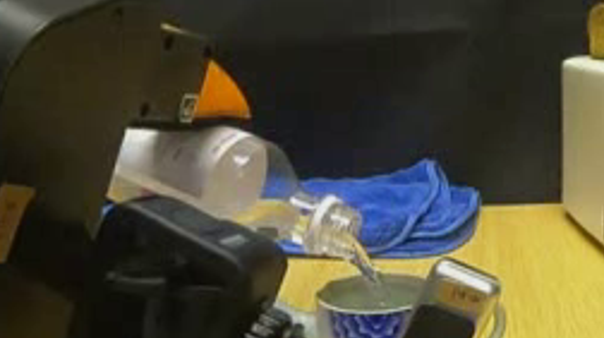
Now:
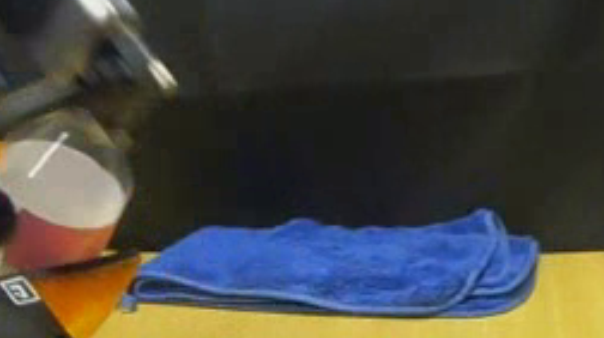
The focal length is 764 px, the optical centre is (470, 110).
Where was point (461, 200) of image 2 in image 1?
[404, 152]
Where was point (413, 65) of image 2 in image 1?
[359, 23]
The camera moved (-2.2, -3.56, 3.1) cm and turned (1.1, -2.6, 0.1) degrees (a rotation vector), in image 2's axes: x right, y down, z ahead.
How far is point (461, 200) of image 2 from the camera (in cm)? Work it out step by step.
In image 1: (404, 152)
Lens distortion: too large to triangulate
Depth by eye ≈ 74.5 cm
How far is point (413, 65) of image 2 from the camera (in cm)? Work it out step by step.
In image 1: (359, 23)
Lens distortion: too large to triangulate
Depth by eye ≈ 72.1 cm
